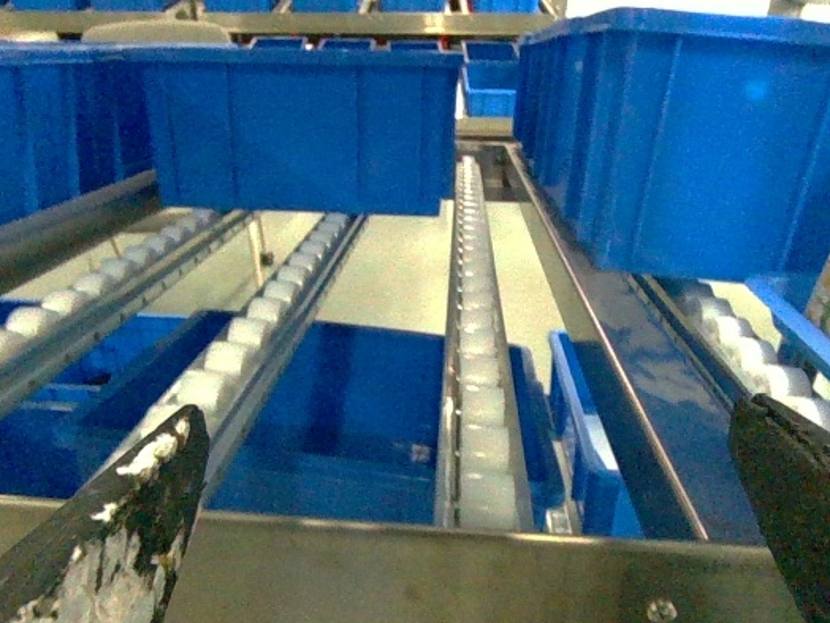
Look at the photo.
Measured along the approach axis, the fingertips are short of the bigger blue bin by 31.9 centimeters.
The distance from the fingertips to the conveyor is 32.6 centimeters.
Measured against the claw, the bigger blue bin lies right.
